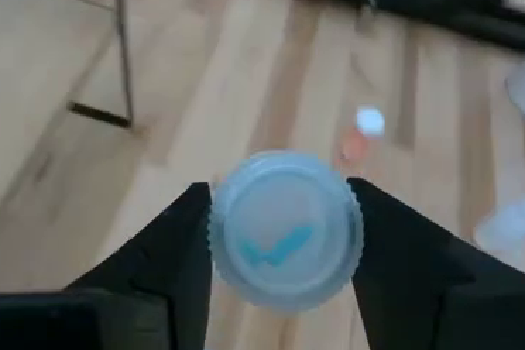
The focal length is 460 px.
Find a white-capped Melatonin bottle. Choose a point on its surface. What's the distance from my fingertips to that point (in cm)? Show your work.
Where the fingertips would meet: at (274, 204), depth ≈ 11.0 cm
White-capped Melatonin bottle: at (285, 229), depth ≈ 8.7 cm
Forward = object depth - fingertip depth = 8.7 - 11.0 = -2.3 cm
Right of the fingertips ≈ 0.0 cm
Down from the fingertips ≈ 0.1 cm
Total distance = √(forward² + right² + down²) = √((-2.3)² + 0.0² + 0.1²) = 2.3 cm
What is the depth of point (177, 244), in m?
0.07
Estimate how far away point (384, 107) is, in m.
0.52
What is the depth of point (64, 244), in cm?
38.7
